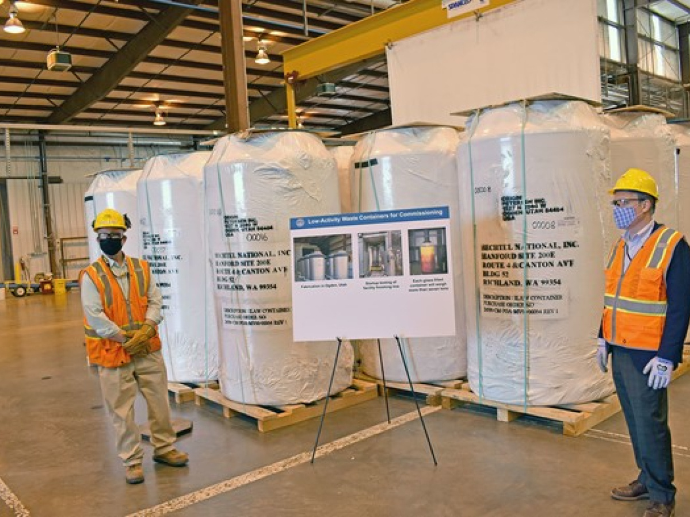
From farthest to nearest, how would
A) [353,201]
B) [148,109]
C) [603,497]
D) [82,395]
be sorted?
[148,109] → [82,395] → [353,201] → [603,497]

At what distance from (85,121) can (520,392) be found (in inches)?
692

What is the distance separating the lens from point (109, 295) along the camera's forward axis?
3555 millimetres

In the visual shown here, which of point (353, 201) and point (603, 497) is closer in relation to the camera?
point (603, 497)

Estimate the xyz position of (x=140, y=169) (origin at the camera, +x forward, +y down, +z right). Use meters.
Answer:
(6.07, -0.88, -2.03)

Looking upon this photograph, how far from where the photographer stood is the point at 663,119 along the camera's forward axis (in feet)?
16.5

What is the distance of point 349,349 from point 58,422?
242cm

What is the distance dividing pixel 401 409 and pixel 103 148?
1835 cm

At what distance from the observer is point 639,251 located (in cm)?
272

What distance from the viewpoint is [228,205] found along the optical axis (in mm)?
4361

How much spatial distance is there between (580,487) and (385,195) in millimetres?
2346

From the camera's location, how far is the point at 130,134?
9317 mm

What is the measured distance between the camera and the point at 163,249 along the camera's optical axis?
17.3 feet

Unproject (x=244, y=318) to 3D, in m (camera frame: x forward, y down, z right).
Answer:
(4.38, 0.43, -0.72)

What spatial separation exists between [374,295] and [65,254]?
1849 cm

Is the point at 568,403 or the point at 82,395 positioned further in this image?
the point at 82,395

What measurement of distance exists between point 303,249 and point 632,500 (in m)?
2.17

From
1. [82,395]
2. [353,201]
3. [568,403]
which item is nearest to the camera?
[568,403]

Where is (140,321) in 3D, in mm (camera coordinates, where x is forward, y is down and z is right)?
(3666, 379, -1223)

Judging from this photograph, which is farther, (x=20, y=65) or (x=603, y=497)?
(x=20, y=65)

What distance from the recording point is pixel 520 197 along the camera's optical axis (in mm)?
3887

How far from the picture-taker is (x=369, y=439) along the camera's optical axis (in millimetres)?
4004

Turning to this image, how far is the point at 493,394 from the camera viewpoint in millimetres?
4159
